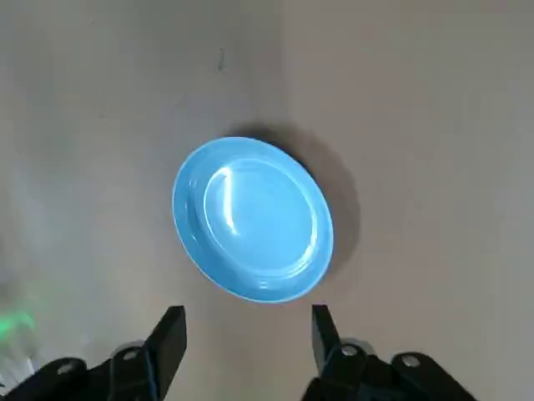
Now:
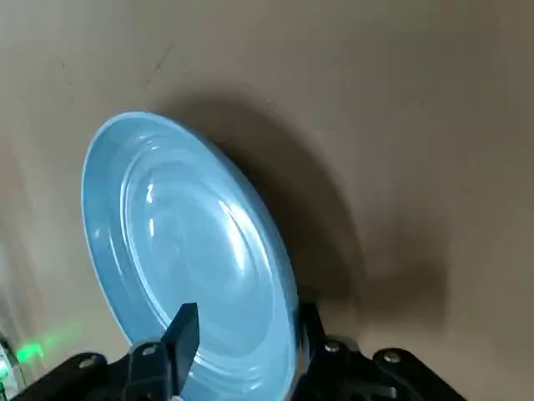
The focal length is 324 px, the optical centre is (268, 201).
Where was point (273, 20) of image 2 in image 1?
[242, 97]
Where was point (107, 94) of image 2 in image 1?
[136, 116]
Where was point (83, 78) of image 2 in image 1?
[115, 105]
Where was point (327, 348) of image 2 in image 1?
on the gripper
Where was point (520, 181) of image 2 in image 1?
[326, 159]
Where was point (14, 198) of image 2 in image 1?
[13, 185]
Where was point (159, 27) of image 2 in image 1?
[179, 88]
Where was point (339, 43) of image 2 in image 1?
[269, 111]
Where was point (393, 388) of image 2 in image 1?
on the gripper
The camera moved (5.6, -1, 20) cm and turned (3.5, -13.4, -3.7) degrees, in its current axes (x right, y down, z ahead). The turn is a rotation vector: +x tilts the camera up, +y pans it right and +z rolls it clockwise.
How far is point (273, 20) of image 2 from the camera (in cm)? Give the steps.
Match in image 1: (242, 97)
Lens distortion: small
Without the rotation = (242, 97) rotated by (-3.5, 13.4, 3.7) degrees = (324, 119)
Disparity in y = 119 − 20 = 99 px
Pixels from centre = 119 − 201 = -82 px
Depth = (focal length × move down − pixels from centre × move ahead) ÷ disparity = (324 × (-1) − (-82) × 20) ÷ 99 = (-324 − (-1640)) ÷ 99 = 1316 ÷ 99 = 13.3 cm
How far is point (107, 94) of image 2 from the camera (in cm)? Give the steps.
Match in image 1: (136, 116)
Lens distortion: small
Without the rotation = (136, 116) rotated by (-3.5, 13.4, 3.7) degrees = (224, 136)
Disparity in x = 224 − 107 = 117 px
Pixels from centre = 224 − 268 = -44 px
Depth = (focal length × move right − pixels from centre × move ahead) ÷ disparity = (324 × 5.6 − (-44) × 20) ÷ 117 = (1814.4 − (-880)) ÷ 117 = 2694.4 ÷ 117 = 23.0 cm
